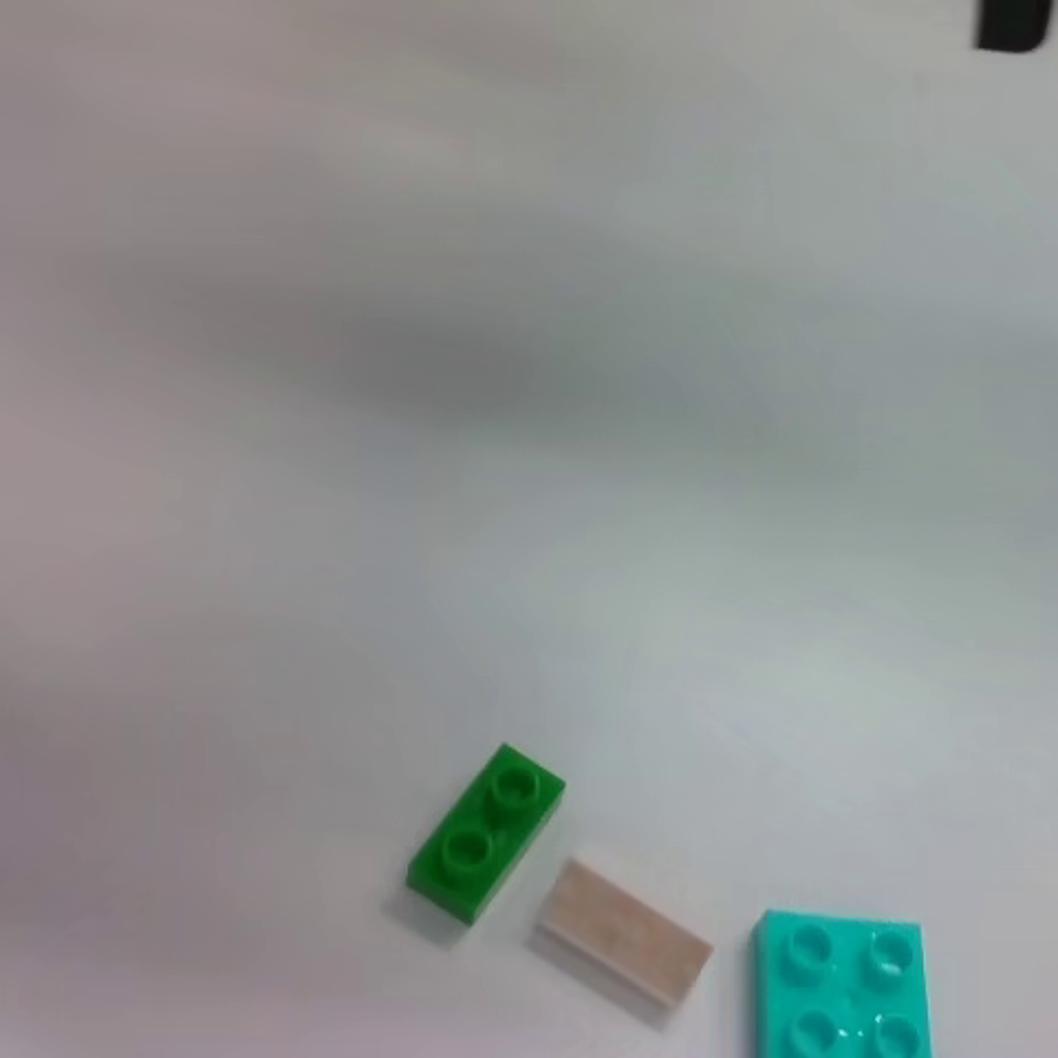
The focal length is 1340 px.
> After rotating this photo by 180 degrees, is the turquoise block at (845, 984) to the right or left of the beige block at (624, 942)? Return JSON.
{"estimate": "left"}
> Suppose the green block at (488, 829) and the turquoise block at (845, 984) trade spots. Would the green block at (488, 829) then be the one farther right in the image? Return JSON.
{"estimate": "yes"}
